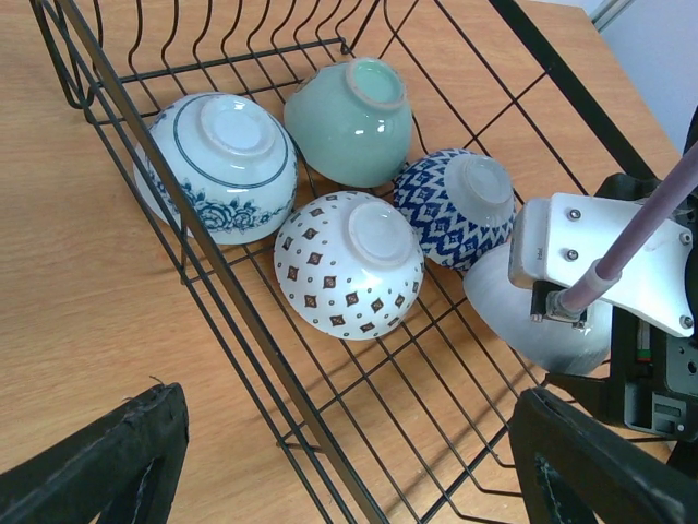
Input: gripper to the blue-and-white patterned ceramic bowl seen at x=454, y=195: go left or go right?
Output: right
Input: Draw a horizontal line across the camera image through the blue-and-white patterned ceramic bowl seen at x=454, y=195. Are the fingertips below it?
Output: yes
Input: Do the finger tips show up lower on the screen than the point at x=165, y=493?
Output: no
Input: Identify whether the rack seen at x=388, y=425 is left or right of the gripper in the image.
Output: right
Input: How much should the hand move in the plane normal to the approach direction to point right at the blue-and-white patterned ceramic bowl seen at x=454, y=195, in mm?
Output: 81 right / 31 down
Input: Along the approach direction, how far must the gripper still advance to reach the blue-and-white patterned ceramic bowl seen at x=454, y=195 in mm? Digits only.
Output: 256
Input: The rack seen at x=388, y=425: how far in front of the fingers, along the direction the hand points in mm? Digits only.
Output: 161
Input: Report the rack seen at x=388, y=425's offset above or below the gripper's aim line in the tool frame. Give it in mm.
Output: 178 down
